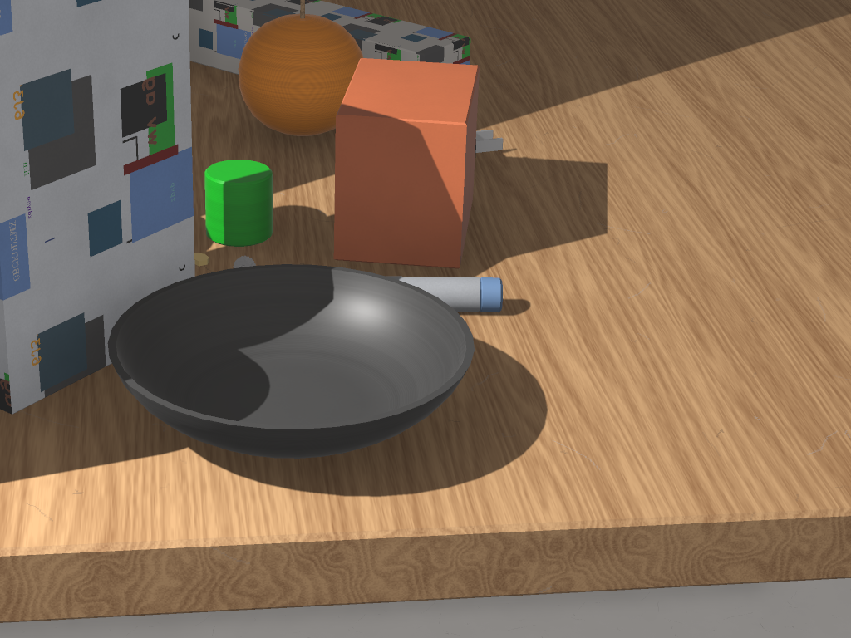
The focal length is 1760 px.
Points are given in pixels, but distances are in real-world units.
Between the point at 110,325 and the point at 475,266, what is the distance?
0.18 meters

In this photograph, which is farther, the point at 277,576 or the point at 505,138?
the point at 505,138

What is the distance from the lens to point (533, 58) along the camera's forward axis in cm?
108.3

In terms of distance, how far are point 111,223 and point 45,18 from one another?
9.2 centimetres

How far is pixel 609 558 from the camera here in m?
0.62

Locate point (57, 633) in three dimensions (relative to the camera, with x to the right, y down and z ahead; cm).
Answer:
(-34.9, 29.8, 167.4)

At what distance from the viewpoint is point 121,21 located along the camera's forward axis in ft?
2.14

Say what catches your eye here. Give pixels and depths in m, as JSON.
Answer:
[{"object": "bowl", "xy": [291, 358], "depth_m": 0.704}, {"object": "cylinder", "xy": [238, 203], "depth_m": 0.801}]

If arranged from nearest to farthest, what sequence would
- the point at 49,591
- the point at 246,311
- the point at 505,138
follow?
the point at 49,591 → the point at 246,311 → the point at 505,138

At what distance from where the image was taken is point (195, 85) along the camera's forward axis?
101.5 centimetres

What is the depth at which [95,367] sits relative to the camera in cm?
69.5

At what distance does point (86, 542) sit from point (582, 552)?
6.69 inches

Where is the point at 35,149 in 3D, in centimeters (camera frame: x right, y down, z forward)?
(-14.0, -6.1, 63.4)

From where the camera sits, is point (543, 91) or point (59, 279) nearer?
point (59, 279)

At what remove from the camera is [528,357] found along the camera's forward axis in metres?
0.72

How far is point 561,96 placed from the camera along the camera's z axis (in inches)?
40.15

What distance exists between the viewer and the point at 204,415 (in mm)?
605

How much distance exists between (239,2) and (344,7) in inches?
2.40
